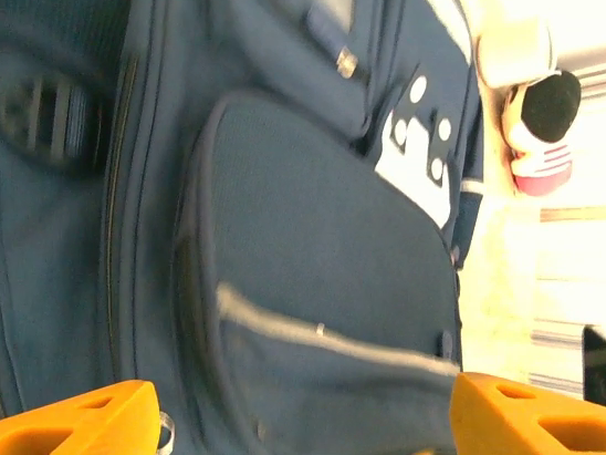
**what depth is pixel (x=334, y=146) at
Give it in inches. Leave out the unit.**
8.6

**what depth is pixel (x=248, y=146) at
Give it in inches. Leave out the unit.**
7.1

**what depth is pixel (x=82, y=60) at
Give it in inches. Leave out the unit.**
6.8

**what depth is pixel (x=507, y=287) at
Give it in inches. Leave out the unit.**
24.2

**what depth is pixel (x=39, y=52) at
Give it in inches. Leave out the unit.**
6.6

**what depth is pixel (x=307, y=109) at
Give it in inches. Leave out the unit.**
8.5

